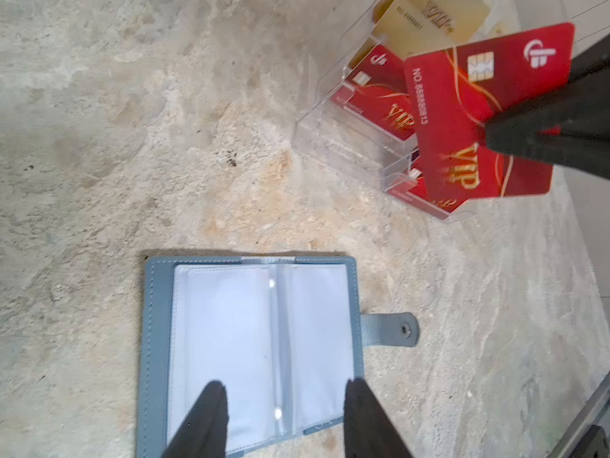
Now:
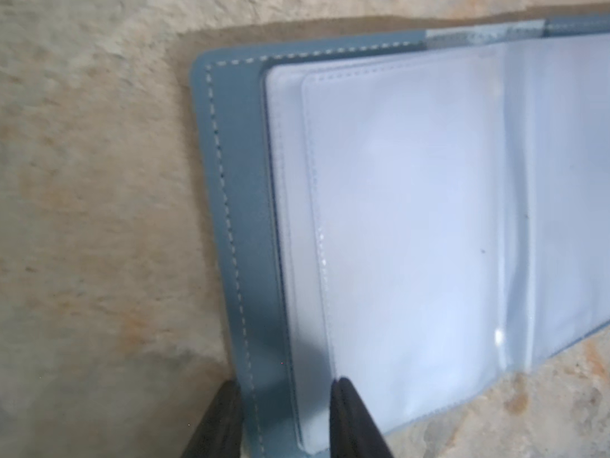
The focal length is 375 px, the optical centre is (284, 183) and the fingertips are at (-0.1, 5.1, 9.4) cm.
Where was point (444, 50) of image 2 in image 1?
[248, 265]
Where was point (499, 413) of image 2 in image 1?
[320, 450]
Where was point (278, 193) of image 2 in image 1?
[172, 320]
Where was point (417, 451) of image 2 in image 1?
out of view
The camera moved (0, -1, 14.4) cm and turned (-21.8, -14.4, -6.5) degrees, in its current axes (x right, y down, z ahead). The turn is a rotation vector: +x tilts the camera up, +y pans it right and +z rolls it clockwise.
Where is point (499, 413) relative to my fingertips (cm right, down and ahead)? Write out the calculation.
Same point in image 1: (320, 450)
Lens distortion: small, but non-square pixels can throw off triangulation
Depth by eye ≈ 13.6 cm
Right of the camera ≈ 7.9 cm
Down from the camera ≈ 7.8 cm
From the fingertips = (right, down, depth) - fingertips = (7.9, 7.8, 13.6) - (-0.1, 5.1, 9.4) = (8.0, 2.7, 4.2) cm
Between the fingers? no
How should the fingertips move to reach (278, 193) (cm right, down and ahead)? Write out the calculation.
Same point in image 1: (172, 320)
Lens distortion: small, but non-square pixels can throw off triangulation
Depth by eye ≈ 8.8 cm
Right of the camera = (x - centre x) × depth / focal length = (278 - 284) × 8.8 / 375 = -0.1 cm
Down from the camera = (y - centre y) × depth / focal length = (193 - 183) × 8.8 / 375 = 0.2 cm
From the fingertips = (right, down, depth) - fingertips = (-0.1, 0.2, 8.8) - (-0.1, 5.1, 9.4) = (0.0, -4.9, -0.6) cm
Between the fingers? no
